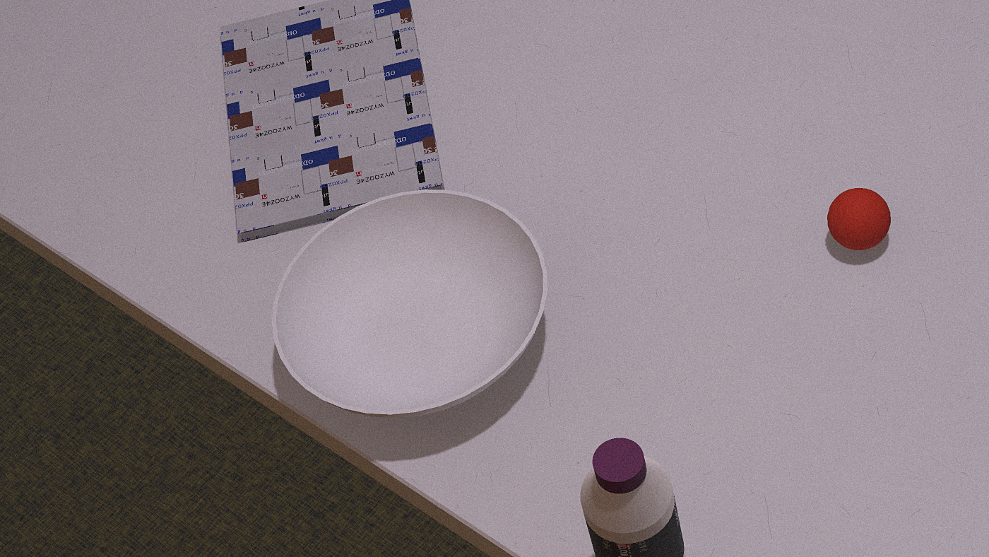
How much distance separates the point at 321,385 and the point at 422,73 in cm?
31.1

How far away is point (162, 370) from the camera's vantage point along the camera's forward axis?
88.49 inches

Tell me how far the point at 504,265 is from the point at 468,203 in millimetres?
52

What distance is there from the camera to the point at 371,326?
1304mm

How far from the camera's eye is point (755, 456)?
1186mm

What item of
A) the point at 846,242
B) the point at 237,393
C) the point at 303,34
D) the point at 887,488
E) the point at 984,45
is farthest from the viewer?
the point at 237,393

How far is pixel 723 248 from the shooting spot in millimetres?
1296

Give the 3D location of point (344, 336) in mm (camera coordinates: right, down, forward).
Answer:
(-106, 41, 1300)

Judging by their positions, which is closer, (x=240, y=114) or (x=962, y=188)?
(x=962, y=188)

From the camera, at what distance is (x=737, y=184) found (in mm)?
1329

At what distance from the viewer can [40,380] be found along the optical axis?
2.272 metres

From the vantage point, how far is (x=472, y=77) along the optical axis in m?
1.446

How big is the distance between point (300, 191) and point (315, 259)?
0.096m

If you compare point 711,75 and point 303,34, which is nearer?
point 711,75

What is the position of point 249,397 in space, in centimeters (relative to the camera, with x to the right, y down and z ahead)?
(-29.2, 14.2, 219.7)

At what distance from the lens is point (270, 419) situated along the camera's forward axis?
2.171 metres

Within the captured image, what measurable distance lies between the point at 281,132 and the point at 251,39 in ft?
0.376

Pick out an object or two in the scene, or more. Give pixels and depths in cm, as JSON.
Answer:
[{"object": "book", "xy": [325, 113], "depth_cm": 143.5}, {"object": "bottle", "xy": [630, 504], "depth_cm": 106.6}]
